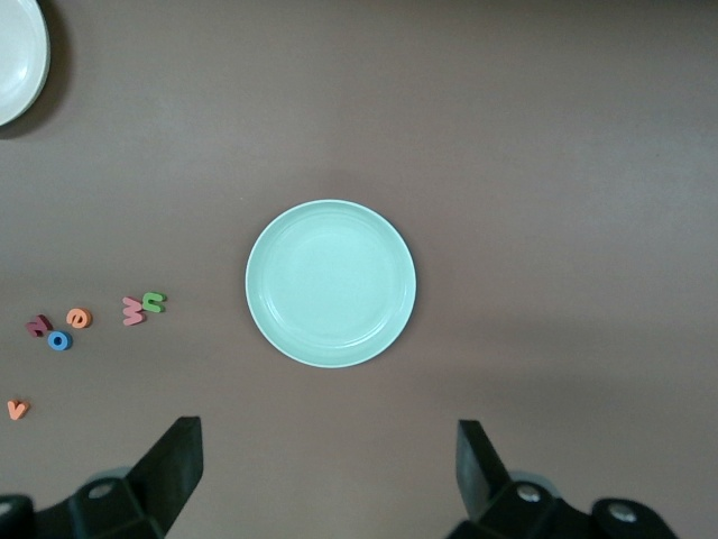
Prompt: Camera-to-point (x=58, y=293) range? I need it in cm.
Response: 54.6

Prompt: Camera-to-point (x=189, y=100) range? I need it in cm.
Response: 50.7

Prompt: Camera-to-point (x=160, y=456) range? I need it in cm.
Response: 12.1

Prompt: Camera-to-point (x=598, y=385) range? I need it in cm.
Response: 53.5

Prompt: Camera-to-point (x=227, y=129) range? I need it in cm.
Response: 51.0

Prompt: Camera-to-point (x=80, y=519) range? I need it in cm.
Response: 9.7

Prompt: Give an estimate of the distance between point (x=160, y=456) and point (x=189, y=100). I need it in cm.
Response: 48.3

